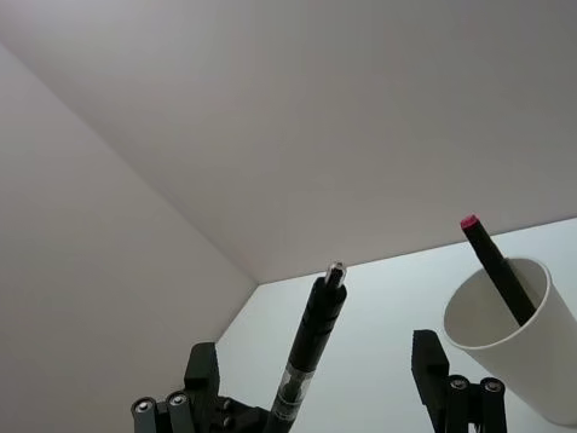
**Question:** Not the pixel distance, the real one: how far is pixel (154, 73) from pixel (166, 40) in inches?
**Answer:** About 3.1 in.

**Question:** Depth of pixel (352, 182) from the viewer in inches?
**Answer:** The camera is 26.9 in from pixel (352, 182).

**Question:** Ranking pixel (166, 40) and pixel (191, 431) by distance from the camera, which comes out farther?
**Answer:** The farther one is pixel (166, 40).

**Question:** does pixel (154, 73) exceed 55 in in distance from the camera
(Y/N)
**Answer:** N.

